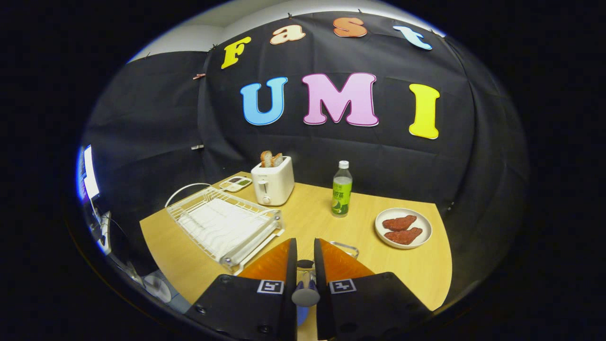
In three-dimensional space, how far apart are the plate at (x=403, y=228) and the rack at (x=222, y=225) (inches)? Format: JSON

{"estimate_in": 23.5}

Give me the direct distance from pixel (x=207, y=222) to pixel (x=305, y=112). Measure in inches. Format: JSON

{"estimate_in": 26.9}

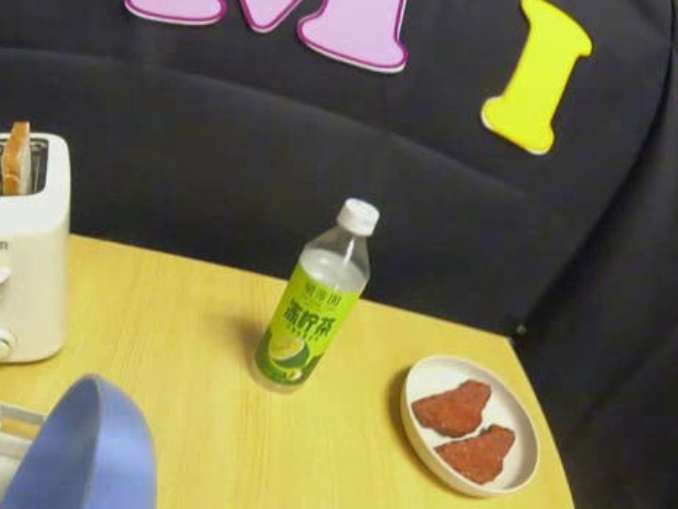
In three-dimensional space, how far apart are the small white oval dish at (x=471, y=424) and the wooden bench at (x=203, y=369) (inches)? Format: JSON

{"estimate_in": 12.2}

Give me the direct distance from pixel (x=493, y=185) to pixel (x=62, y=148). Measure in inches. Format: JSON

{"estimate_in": 24.1}

